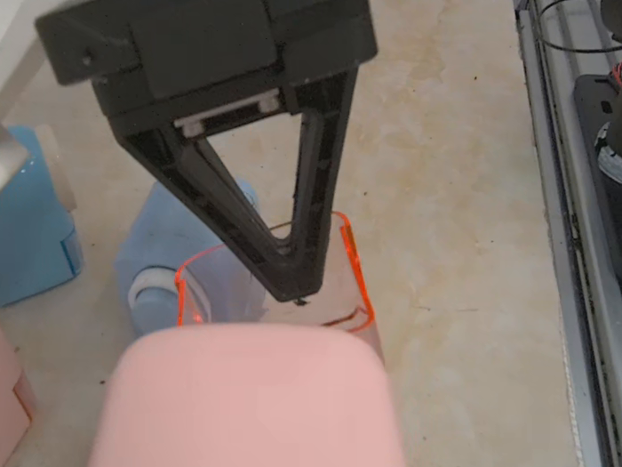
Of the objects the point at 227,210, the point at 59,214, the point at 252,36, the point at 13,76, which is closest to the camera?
the point at 252,36

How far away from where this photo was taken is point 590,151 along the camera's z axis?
0.41 m

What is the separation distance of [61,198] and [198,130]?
0.659 feet

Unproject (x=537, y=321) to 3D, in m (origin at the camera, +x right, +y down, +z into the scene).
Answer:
(0.112, 0.041, 0.326)

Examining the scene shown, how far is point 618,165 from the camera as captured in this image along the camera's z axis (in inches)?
15.15

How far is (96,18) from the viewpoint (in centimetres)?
11.0

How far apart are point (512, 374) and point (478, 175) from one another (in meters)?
0.15

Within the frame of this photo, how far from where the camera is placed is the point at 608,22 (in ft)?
1.15

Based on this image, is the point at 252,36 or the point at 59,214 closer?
the point at 252,36

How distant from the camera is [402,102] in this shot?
470 millimetres

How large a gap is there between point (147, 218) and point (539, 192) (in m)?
0.26

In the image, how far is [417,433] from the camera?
278 mm

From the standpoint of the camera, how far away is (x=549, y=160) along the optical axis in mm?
416

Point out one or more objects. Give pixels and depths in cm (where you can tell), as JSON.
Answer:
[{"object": "tray", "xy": [344, 247]}, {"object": "blue sharpener", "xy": [155, 247], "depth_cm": 24.5}]

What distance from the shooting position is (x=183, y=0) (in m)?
0.11

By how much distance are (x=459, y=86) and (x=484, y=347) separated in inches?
9.35

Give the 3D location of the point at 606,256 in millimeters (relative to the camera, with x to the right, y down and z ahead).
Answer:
(158, 11, 352)

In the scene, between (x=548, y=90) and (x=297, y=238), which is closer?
(x=297, y=238)
